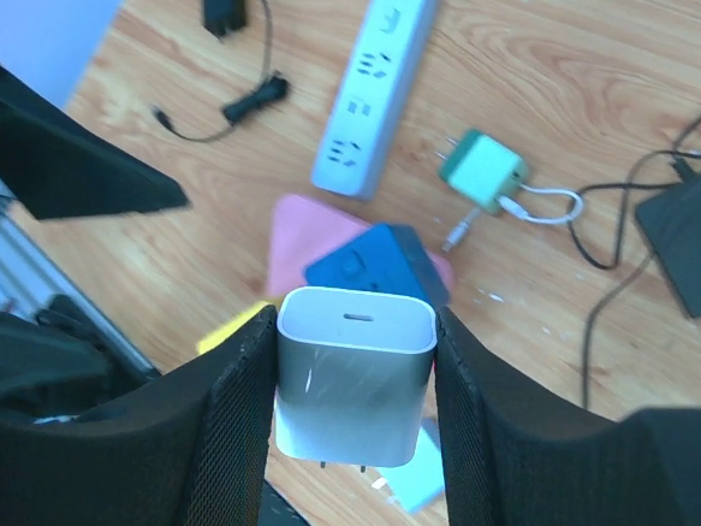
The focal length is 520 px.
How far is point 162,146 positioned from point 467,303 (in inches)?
13.32

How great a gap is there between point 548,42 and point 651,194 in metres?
0.13

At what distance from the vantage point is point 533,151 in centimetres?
34.8

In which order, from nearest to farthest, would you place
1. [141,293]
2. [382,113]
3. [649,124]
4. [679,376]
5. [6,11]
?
[679,376] → [649,124] → [382,113] → [141,293] → [6,11]

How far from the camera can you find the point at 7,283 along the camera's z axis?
1.920 ft

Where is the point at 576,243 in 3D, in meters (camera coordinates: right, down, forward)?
(0.145, -0.012, 0.324)

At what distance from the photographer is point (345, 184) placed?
380 mm

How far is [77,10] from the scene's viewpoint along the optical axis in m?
0.60

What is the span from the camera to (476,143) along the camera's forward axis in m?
0.34

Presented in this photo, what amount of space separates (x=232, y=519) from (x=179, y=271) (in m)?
0.41

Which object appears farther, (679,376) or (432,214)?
(432,214)

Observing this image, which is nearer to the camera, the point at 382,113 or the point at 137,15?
the point at 382,113

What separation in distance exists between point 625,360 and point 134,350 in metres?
0.41

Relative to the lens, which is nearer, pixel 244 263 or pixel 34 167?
pixel 34 167

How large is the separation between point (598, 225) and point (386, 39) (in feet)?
0.67

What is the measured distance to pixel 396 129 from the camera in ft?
1.30

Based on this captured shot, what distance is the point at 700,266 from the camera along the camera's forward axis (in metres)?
0.27

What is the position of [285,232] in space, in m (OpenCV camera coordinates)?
(-0.046, -0.022, 0.374)

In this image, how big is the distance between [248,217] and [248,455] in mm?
361

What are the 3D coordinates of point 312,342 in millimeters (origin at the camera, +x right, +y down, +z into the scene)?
(-9, 20, 130)

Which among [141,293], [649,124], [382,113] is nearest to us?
[649,124]

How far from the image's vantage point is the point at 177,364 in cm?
46.1

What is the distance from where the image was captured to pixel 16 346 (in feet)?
0.50
